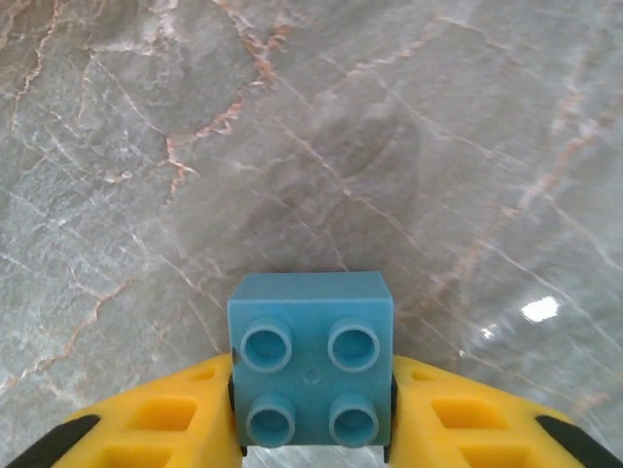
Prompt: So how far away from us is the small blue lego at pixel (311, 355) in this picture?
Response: Maybe 7.4 centimetres.

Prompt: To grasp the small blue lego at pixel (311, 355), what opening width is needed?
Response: 3.1 centimetres wide.

